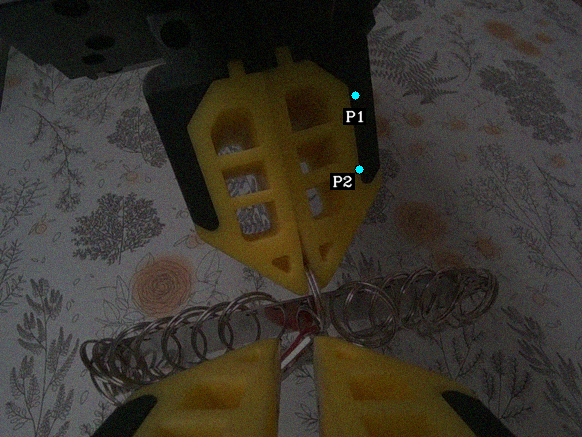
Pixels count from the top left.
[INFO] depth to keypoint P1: 0.089m
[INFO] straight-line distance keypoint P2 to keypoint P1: 0.019m
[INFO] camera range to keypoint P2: 0.096m
